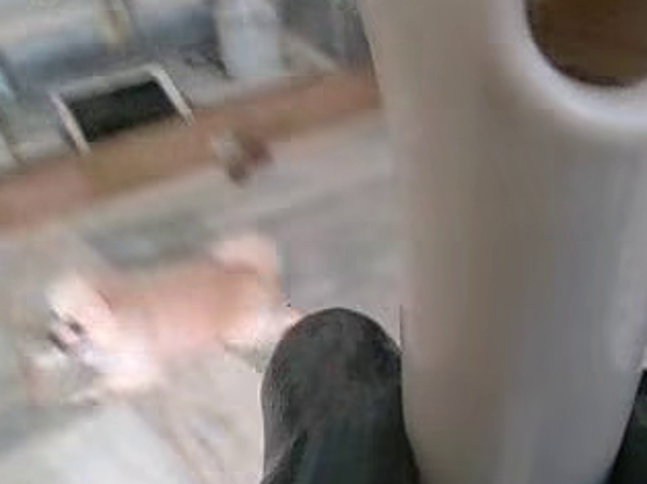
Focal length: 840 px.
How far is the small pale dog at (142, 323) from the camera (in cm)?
124.1
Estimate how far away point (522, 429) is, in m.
0.07
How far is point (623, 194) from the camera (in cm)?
5.9
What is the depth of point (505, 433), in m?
0.07
